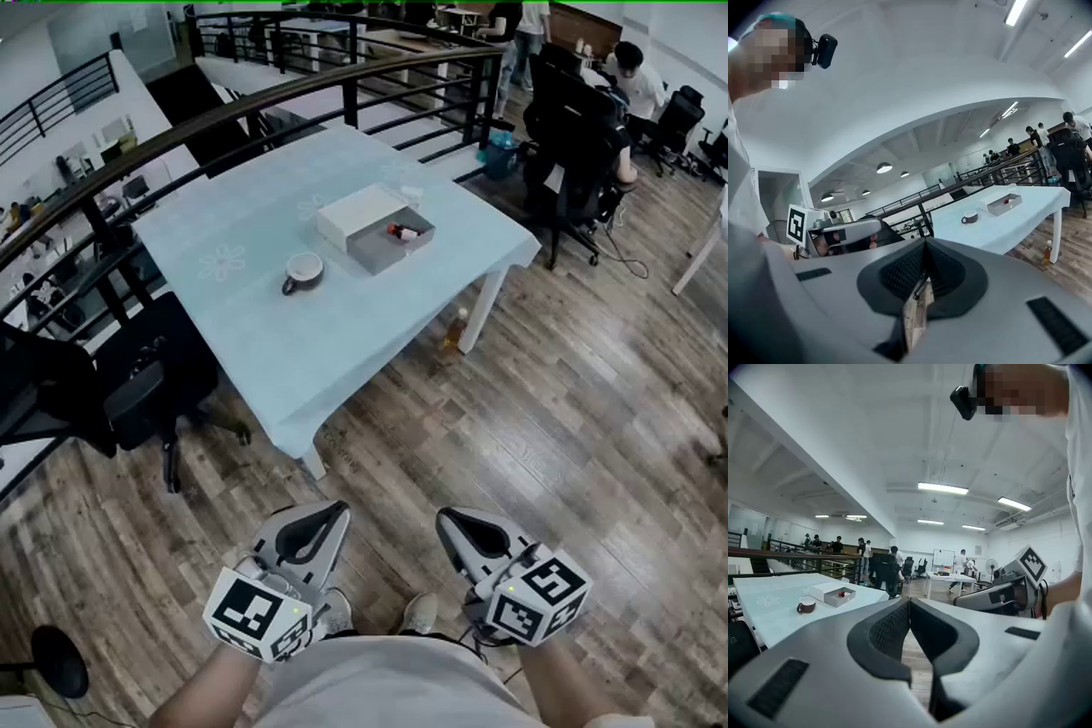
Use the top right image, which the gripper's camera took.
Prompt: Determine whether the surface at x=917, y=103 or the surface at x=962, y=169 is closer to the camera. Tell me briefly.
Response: The surface at x=917, y=103 is closer to the camera.

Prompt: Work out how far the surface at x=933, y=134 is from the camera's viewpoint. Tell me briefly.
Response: The surface at x=933, y=134 sits about 5.36 metres away.

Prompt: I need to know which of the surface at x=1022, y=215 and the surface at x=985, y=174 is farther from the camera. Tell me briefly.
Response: The surface at x=985, y=174 is the more distant one.

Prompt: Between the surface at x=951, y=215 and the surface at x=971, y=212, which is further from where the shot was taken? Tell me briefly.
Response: The surface at x=951, y=215.

